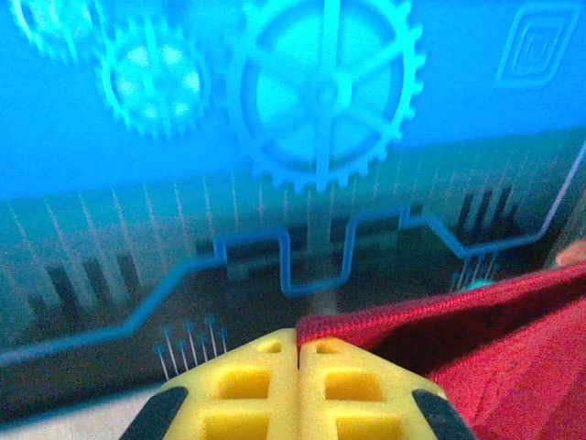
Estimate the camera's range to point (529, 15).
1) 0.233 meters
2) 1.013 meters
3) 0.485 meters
3
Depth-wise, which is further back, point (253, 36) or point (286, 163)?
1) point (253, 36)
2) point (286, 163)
2
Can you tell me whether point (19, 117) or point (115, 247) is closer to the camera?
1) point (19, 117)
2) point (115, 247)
1
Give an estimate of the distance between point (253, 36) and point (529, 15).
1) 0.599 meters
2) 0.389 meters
2
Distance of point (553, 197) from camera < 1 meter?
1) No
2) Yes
2
